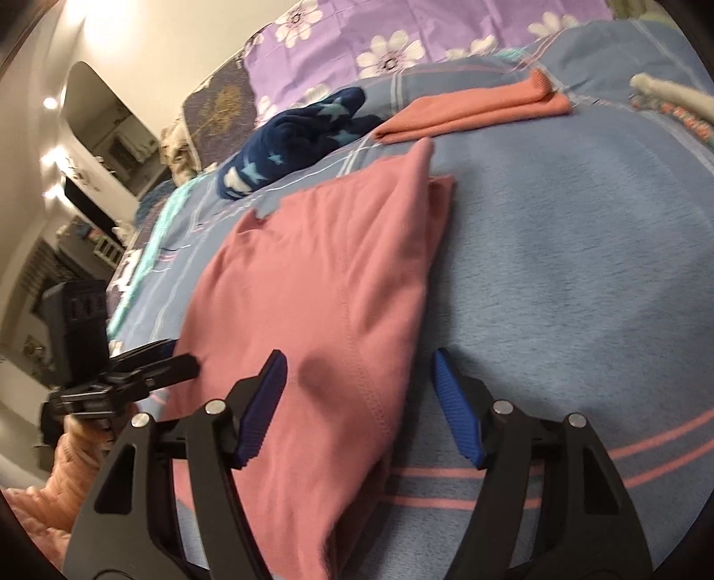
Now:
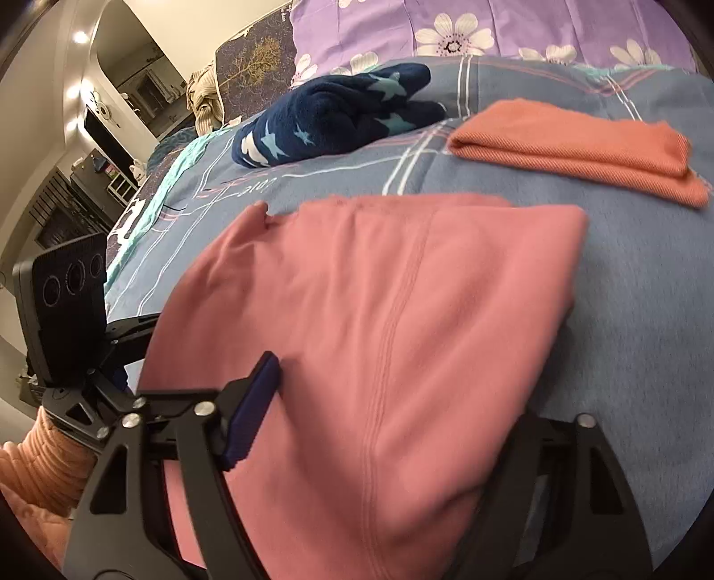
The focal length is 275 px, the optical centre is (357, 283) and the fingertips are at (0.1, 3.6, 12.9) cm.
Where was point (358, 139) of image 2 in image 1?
[316, 153]
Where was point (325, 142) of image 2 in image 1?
[293, 160]
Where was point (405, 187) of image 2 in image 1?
[350, 171]
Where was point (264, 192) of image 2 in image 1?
[253, 205]
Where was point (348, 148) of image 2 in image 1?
[311, 162]
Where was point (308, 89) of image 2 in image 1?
[273, 123]
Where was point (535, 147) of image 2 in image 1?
[430, 120]
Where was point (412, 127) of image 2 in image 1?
[357, 137]
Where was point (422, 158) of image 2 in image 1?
[360, 153]
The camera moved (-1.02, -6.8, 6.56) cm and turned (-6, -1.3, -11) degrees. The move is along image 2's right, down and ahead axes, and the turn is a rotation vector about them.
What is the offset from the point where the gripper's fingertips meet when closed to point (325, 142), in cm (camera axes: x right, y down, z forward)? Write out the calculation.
Same point in image 1: (293, 160)
Lens distortion: too large to triangulate
Depth by eye ≈ 25.0 cm
Right of the camera ≈ -3.3 cm
Down from the camera ≈ -14.1 cm
Offset = (right, down, depth) − fingertips = (-3.3, -14.1, 25.0) − (0.1, 3.6, 12.9) = (-3.4, -17.7, 12.1) cm
Would closing now pinch that exact spot? no
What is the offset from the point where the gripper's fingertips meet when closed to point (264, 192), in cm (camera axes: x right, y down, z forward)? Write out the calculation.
Same point in image 1: (253, 205)
Lens distortion: too large to triangulate
Depth by eye ≈ 26.2 cm
Right of the camera ≈ -9.6 cm
Down from the camera ≈ -9.4 cm
Offset = (right, down, depth) − fingertips = (-9.6, -9.4, 26.2) − (0.1, 3.6, 12.9) = (-9.7, -13.0, 13.3) cm
Would closing now pinch that exact spot? no
